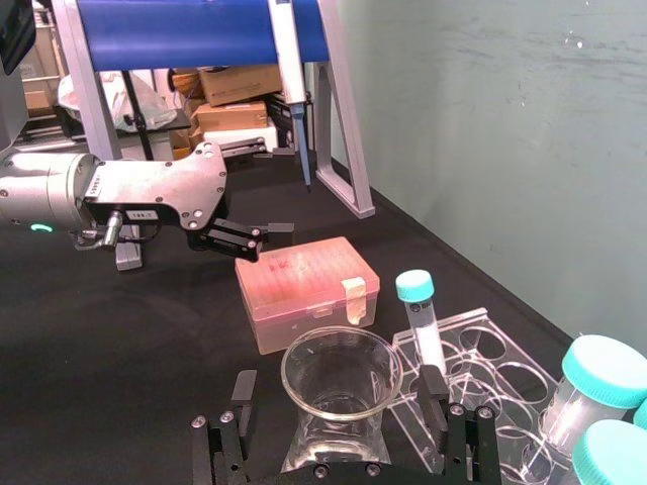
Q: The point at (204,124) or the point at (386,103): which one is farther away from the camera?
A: the point at (204,124)
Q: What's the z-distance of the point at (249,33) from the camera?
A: 43.8 centimetres
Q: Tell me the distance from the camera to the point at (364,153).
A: 139.6 centimetres
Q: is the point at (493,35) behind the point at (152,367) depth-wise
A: yes
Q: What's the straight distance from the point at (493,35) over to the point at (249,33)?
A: 57.4 centimetres
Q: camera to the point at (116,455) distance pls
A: 27.1 centimetres
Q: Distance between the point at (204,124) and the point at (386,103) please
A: 86.8 centimetres
